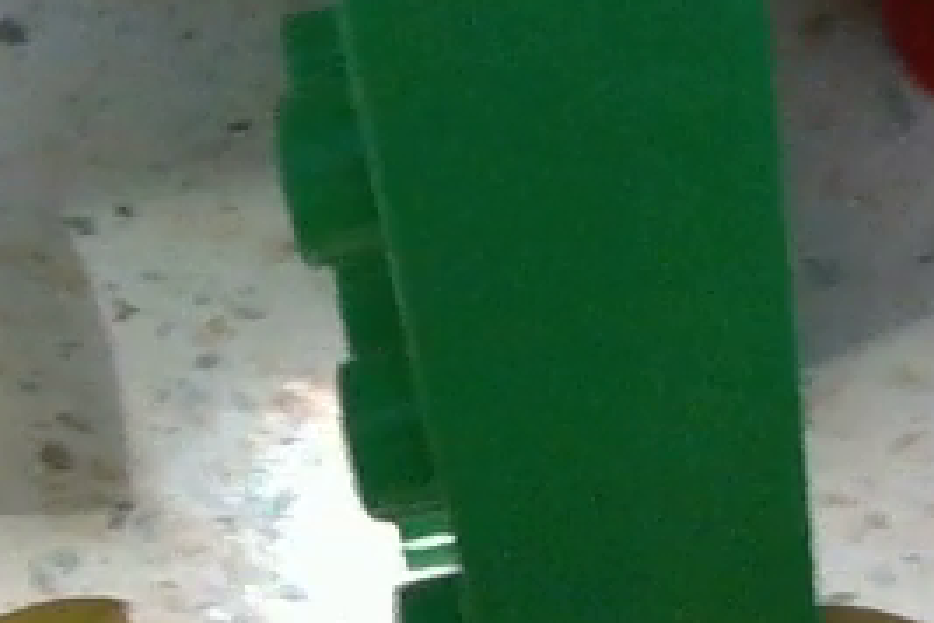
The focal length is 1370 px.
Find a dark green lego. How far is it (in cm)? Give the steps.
Location: (529, 162)
Edge pixels: (338, 277), (781, 191)
Size in pixels = √((781 - 338)² + (277 - 191)²) = 451 px
True size ≈ 2.3 cm
Distance from the camera = focal length × true size / size in pixels = 1370 × 2.3 / 451 = 7.0 cm
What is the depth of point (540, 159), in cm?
6.4
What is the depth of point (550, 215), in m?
0.065
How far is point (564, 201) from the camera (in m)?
0.065
